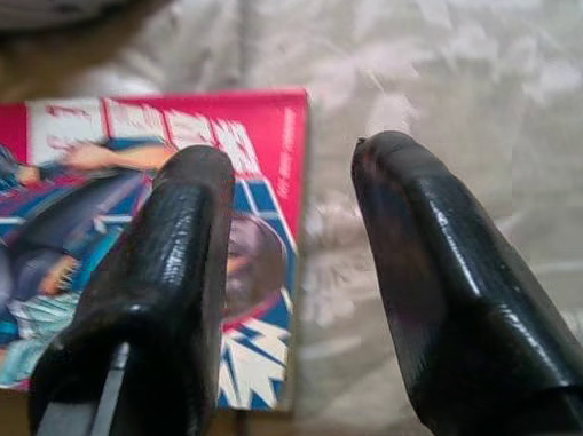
Q: Camera-to-point x=290, y=15 range?
A: about 26.1 cm
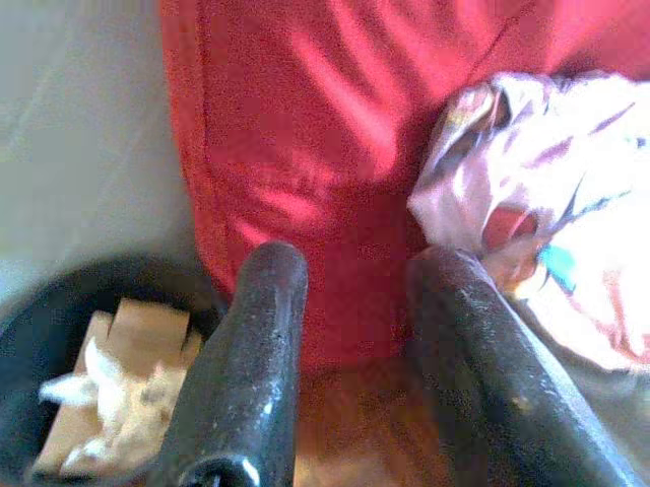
Q: Camera-to-point x=466, y=190 range?
A: about 42.5 cm
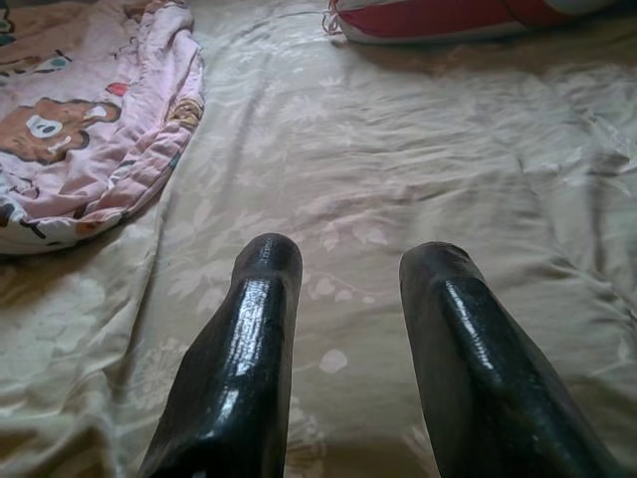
Q: Camera-to-point x=114, y=72 range?
A: about 78.4 cm
